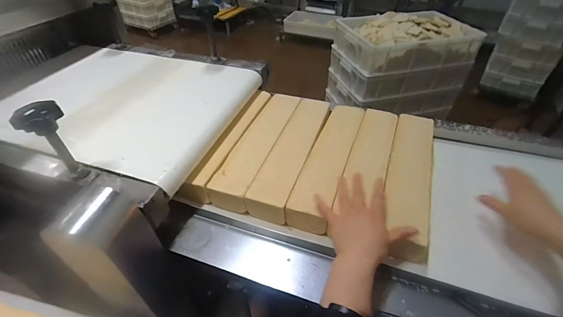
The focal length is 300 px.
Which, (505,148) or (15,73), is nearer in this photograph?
(505,148)

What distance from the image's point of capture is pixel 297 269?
0.476 metres

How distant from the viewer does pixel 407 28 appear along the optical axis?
1.173m

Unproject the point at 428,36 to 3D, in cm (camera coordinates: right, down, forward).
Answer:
(56.9, -47.2, 115.1)

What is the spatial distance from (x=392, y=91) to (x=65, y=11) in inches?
47.57

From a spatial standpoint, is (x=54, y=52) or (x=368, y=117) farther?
(x=54, y=52)

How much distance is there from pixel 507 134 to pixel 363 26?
81.7 cm

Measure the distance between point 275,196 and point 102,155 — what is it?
325 mm

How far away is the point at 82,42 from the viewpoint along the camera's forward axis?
3.137 ft

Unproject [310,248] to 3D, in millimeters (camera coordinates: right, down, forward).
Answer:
(49, 151, 500)

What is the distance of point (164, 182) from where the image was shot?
494mm

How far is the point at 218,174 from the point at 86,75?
0.504 metres

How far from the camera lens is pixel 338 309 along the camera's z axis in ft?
1.146

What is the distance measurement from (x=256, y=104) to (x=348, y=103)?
813 mm

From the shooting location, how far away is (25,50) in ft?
2.885

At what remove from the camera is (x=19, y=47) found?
86.9cm

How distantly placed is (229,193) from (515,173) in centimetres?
48.8

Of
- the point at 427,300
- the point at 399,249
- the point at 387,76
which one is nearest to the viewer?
the point at 427,300

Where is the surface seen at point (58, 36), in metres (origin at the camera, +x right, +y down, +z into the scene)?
(-0.683, -0.376, 0.912)

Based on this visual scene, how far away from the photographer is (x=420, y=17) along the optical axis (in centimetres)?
121.6

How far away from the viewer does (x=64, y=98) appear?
0.709m

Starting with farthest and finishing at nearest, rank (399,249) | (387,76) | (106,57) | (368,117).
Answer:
(387,76) > (106,57) > (368,117) > (399,249)
